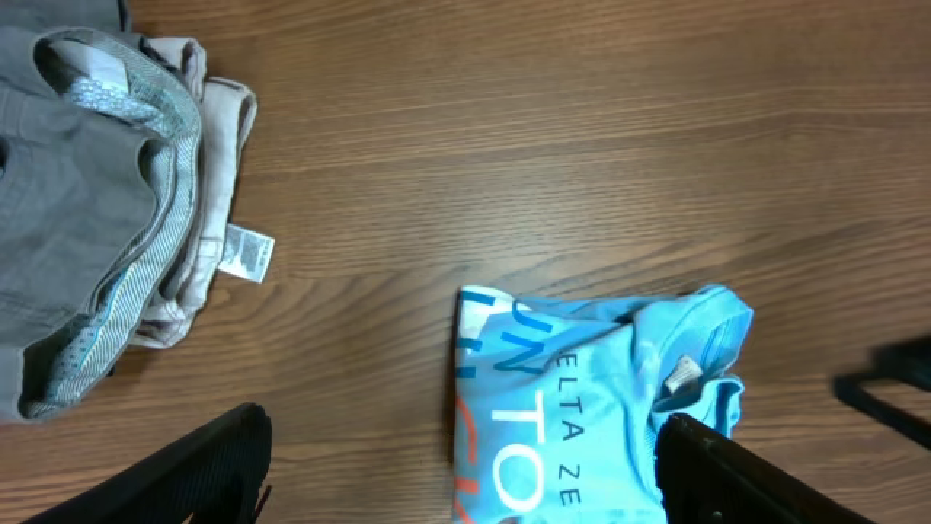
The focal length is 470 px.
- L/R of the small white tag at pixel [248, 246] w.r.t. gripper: left
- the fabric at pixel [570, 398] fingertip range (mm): 222
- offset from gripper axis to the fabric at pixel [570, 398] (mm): right 66, down 137
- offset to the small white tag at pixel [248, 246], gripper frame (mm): left 170, down 78, forward 263
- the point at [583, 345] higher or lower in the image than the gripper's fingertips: higher
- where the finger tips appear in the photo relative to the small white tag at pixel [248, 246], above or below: below
